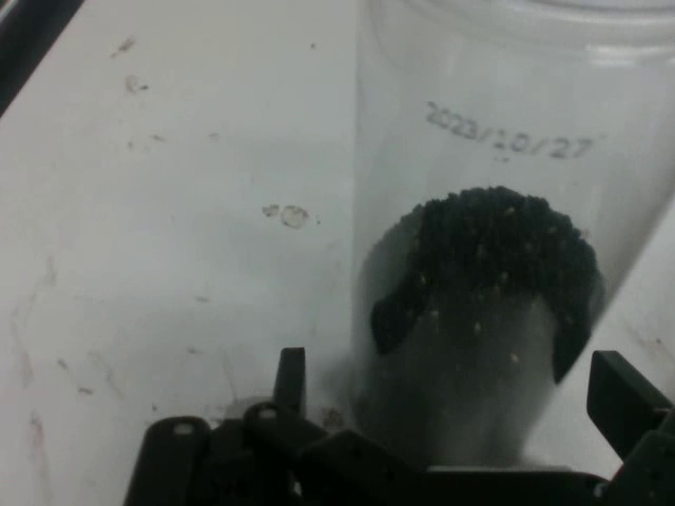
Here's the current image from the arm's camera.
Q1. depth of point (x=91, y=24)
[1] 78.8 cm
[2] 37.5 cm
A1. 2

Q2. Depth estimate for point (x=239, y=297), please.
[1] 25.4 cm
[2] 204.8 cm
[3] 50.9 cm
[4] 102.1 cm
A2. 1

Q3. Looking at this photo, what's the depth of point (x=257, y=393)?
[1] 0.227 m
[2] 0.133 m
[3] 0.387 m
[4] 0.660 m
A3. 1

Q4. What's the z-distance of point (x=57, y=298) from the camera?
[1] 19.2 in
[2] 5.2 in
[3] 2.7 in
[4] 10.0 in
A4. 4

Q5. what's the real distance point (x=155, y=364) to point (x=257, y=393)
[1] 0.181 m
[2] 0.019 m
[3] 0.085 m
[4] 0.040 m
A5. 4

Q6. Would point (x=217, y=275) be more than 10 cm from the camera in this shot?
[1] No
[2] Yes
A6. 2

